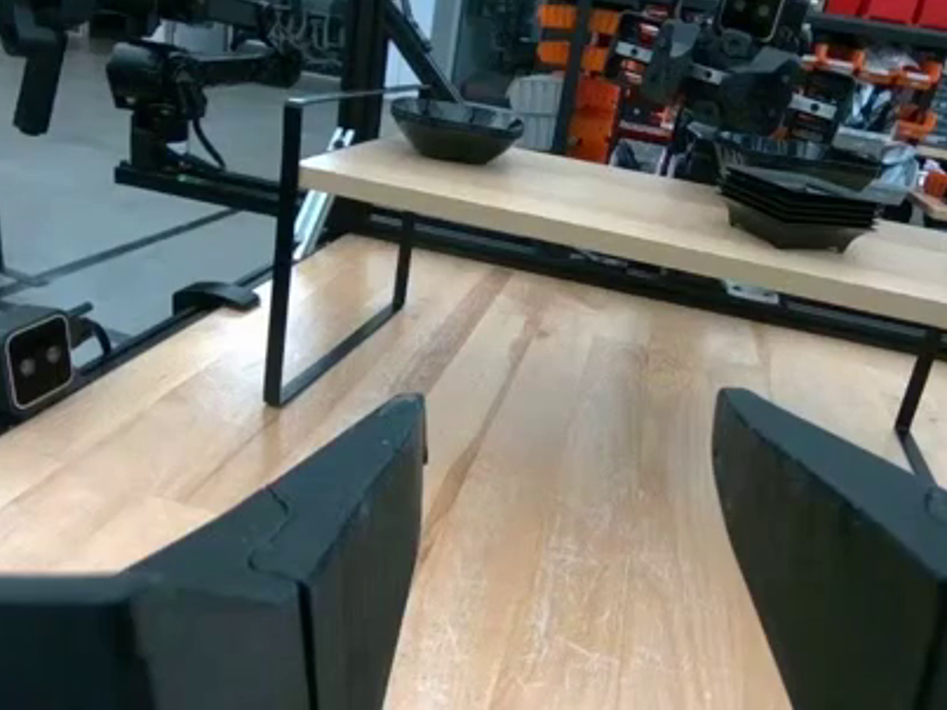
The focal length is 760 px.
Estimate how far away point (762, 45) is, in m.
0.57
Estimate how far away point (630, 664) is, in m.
0.31
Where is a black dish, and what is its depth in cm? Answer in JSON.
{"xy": [457, 132], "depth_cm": 46.9}
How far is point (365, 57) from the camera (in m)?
0.76
